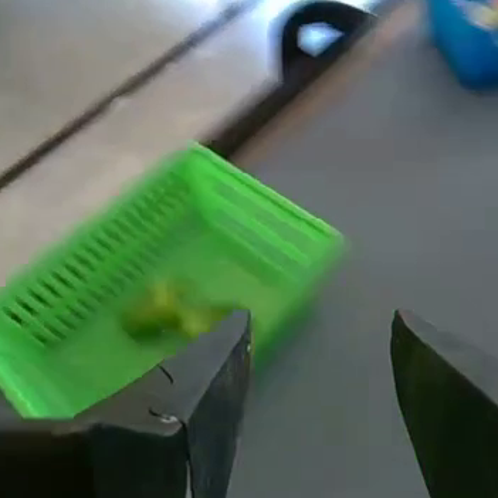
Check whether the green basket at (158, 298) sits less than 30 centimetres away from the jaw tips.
Yes.
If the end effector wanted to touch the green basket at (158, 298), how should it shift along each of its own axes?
Left: 7.7 centimetres, down: 5.2 centimetres and forward: 12.5 centimetres.
